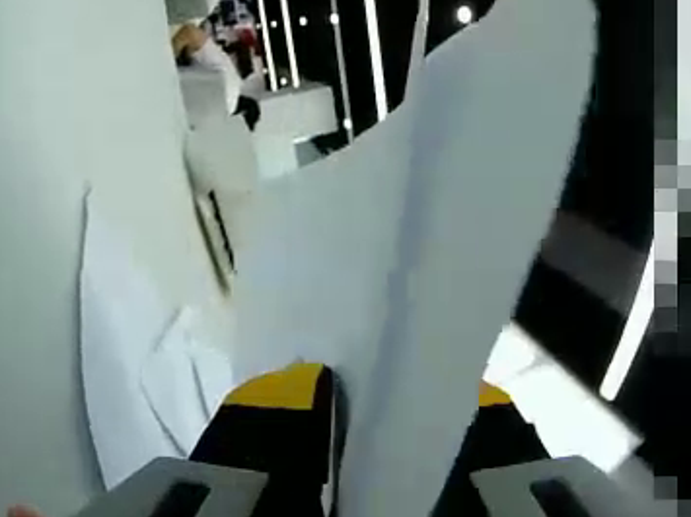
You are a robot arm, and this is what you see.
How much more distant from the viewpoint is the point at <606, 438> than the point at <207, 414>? About 2.06m.
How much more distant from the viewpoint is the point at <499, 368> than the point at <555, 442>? About 0.72m.
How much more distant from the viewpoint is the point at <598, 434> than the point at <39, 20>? About 2.31m.
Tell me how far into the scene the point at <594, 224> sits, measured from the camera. About 2.53m.
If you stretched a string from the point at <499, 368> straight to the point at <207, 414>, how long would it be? About 3.32m.
